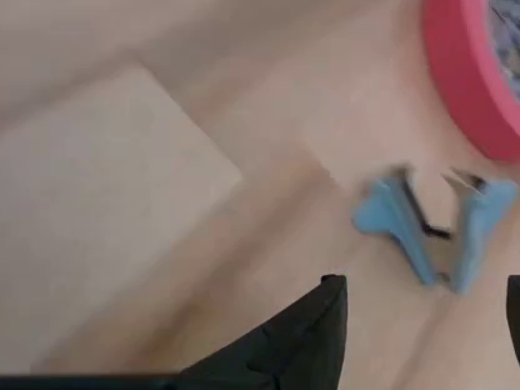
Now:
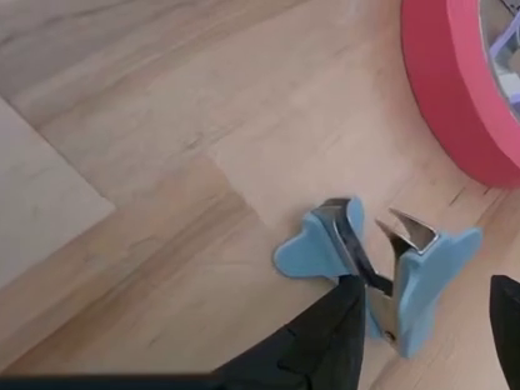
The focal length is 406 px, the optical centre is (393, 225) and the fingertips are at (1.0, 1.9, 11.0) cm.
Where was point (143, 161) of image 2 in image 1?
[260, 144]
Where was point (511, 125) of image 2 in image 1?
[518, 109]
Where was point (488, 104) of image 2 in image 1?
[500, 92]
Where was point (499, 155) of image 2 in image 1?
[510, 132]
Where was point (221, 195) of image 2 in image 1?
[312, 168]
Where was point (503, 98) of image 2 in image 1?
[510, 87]
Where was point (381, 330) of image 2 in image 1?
[435, 273]
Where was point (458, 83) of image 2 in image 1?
[476, 76]
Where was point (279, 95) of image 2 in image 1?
[346, 91]
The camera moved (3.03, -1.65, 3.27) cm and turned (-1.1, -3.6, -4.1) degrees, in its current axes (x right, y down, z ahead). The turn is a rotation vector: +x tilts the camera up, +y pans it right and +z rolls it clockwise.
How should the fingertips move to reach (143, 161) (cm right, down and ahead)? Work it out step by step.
In image 1: (260, 144)
Lens distortion: small
With the camera's turn undone = (260, 144) rotated by (1.1, 3.6, 4.1) degrees = (293, 129)
Parallax in x = 293 − 143 = 150 px
Pixels from centre = 293 − 393 = -100 px
Depth = (focal length × move right − pixels from centre × move ahead) / parallax = (406 × 3.03 − (-100) × 3.27) / 150 = (1230.18 − (-327)) / 150 = 1557.18 / 150 = 10.4 cm
Right of the camera = (x − centre x) × depth / focal length = (143 − 393) × 10.4 / 406 = -6.4 cm
Down from the camera = (y − centre y) × depth / focal length = (161 − 225) × 10.4 / 406 = -1.6 cm
From the fingertips = (right, down, depth) − fingertips = (-6.4, -1.6, 10.4) − (1.0, 1.9, 11.0) = (-7.4, -3.5, -0.6) cm
Between the fingers? no
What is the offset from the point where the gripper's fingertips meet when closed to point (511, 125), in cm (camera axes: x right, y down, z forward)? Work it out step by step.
In image 1: (518, 109)
Lens distortion: small
With the camera's turn undone = (518, 109) rotated by (1.1, 3.6, 4.1) degrees = (556, 108)
Parallax in x = 556 − 511 = 45 px
Pixels from centre = 556 − 393 = 163 px
Depth = (focal length × move right − pixels from centre × move ahead) / parallax = (406 × 3.03 − 163 × 3.27) / 45 = (1230.18 − 533.01) / 45 = 697.17 / 45 = 15.5 cm
Right of the camera = (x − centre x) × depth / focal length = (511 − 393) × 15.5 / 406 = 4.5 cm
Down from the camera = (y − centre y) × depth / focal length = (125 − 225) × 15.5 / 406 = -3.8 cm
From the fingertips = (right, down, depth) − fingertips = (4.5, -3.8, 15.5) − (1.0, 1.9, 11.0) = (3.5, -5.7, 4.5) cm
Between the fingers? no
